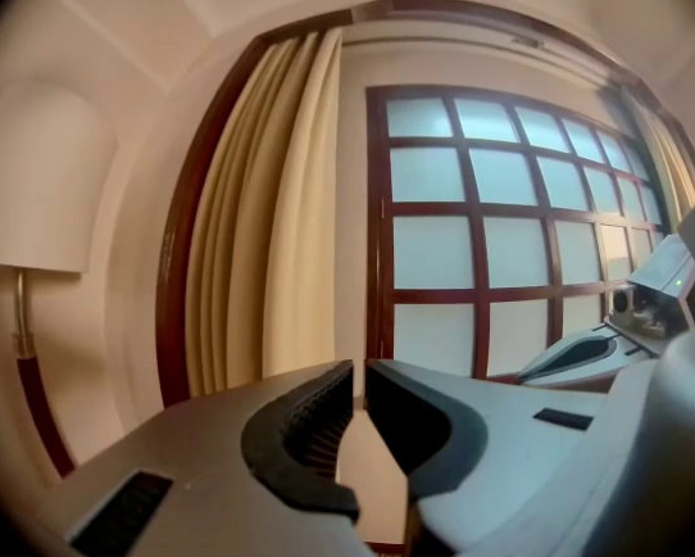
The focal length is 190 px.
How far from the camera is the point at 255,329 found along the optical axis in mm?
306

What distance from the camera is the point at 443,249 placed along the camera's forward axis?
0.507 meters

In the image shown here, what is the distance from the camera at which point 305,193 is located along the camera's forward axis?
1.161 feet

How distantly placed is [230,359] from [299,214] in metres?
0.291

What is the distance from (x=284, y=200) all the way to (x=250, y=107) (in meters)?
0.358

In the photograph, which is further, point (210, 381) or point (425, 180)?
point (425, 180)

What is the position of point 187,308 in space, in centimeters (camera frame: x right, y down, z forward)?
(-35.1, 7.2, 36.3)

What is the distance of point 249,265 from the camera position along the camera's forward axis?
1.039 ft

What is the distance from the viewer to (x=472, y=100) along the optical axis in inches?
19.55

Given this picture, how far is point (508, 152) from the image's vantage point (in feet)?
1.525

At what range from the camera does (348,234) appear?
555 millimetres

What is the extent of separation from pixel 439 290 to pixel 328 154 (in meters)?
0.465

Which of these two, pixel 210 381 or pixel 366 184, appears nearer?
pixel 210 381

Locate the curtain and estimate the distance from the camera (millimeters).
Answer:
(275, 220), 301 millimeters

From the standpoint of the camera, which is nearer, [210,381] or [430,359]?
[210,381]

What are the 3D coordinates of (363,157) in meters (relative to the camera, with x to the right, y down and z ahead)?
(0.049, -0.398, 0.562)

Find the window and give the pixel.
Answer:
[490,232]

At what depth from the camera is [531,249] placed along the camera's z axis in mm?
441

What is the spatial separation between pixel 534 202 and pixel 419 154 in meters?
0.420
